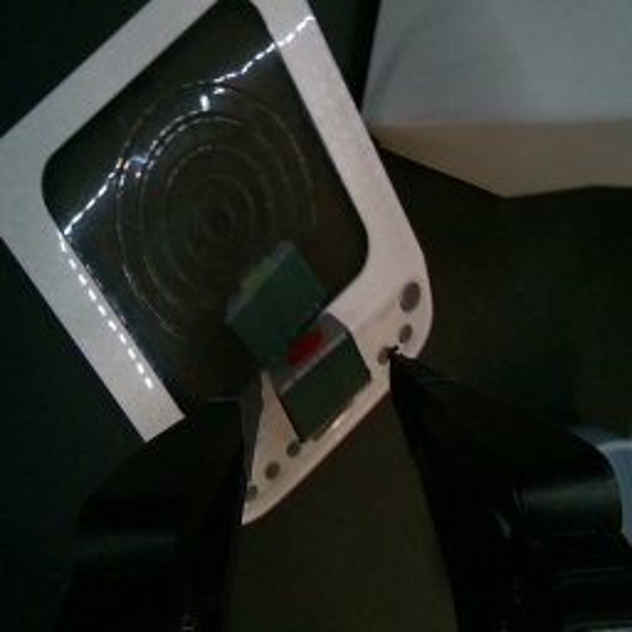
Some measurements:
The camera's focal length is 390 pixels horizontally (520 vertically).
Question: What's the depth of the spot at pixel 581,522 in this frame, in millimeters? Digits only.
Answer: 71

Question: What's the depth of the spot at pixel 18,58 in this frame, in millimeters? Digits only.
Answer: 142

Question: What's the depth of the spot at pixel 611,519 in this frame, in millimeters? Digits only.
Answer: 72

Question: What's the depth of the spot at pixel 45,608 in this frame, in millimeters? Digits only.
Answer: 177

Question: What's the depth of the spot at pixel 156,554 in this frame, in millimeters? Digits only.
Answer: 69

